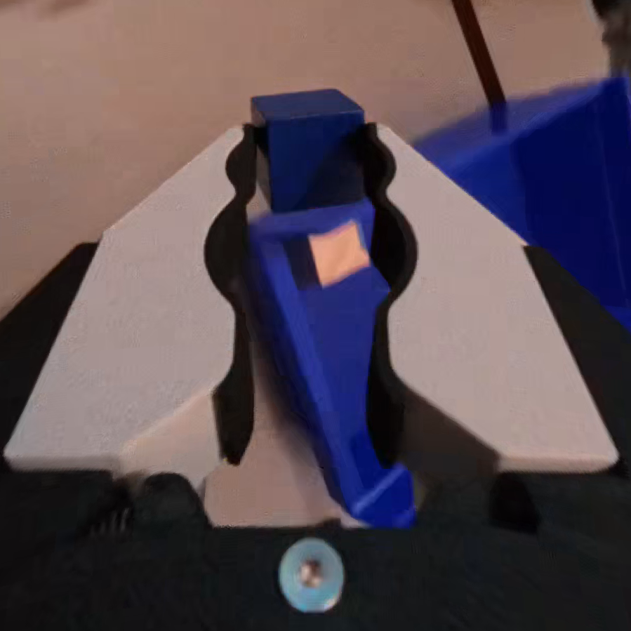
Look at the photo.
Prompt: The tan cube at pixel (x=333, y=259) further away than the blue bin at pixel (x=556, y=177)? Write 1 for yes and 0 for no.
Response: 0

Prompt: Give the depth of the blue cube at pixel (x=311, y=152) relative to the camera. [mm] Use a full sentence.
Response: The camera is separated from the blue cube at pixel (x=311, y=152) by 133 millimeters.

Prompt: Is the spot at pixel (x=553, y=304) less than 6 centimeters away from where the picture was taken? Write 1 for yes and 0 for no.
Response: 0

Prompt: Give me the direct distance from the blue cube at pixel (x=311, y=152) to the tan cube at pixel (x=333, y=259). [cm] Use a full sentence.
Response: Taking depth into account, the blue cube at pixel (x=311, y=152) and the tan cube at pixel (x=333, y=259) are 21.7 centimeters apart.

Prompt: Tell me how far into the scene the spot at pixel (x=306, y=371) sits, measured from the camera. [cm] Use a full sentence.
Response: The camera is separated from the spot at pixel (x=306, y=371) by 34.8 centimeters.

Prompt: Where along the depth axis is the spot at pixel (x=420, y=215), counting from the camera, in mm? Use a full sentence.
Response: The camera is separated from the spot at pixel (x=420, y=215) by 99 millimeters.

